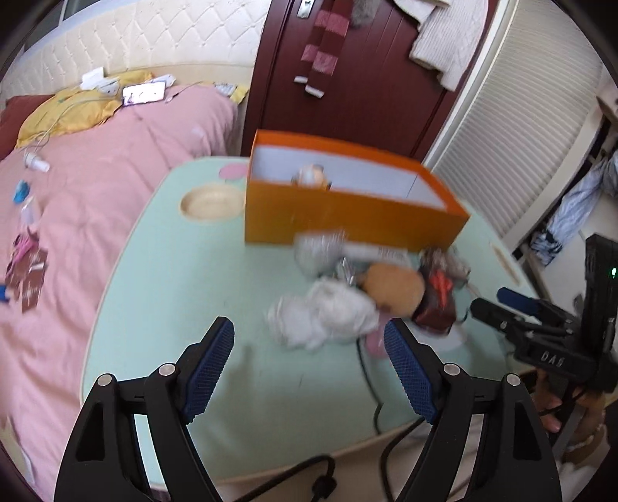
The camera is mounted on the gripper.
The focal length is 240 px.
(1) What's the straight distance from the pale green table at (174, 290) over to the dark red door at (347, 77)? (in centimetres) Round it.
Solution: Straight line: 90 cm.
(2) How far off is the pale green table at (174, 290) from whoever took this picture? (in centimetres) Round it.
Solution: Approximately 17 cm.
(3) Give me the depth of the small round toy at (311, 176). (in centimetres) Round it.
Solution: The small round toy at (311, 176) sits about 27 cm away.
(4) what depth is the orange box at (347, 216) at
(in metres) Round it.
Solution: The depth is 0.20 m.
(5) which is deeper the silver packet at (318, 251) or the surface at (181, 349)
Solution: I'd go with the silver packet at (318, 251).
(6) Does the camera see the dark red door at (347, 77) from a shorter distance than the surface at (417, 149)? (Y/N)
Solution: Y
